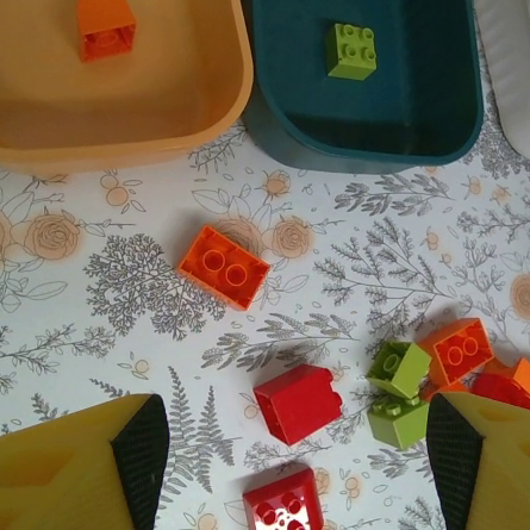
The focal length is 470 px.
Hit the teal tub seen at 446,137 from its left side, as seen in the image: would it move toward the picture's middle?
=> no
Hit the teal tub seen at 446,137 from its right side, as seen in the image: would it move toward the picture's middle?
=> yes
